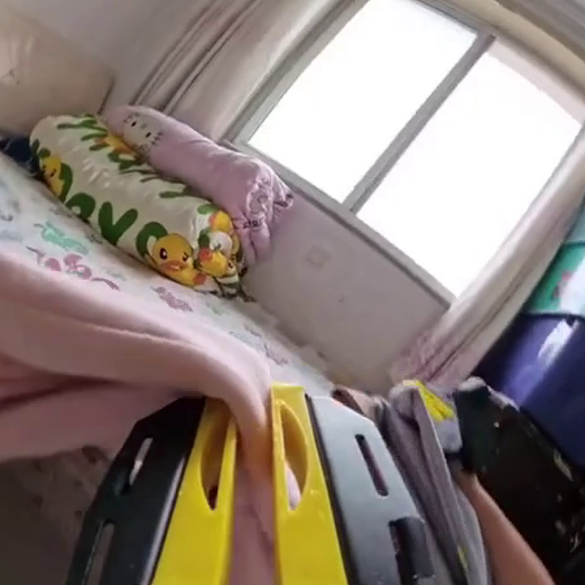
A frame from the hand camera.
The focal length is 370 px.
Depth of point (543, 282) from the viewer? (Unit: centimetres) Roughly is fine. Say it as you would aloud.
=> two hundred sixteen centimetres
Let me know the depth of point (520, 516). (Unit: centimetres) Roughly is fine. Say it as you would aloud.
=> one hundred forty-two centimetres
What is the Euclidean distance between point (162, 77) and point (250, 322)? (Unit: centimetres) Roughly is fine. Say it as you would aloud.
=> two hundred thirty-four centimetres
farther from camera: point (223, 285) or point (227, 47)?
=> point (227, 47)
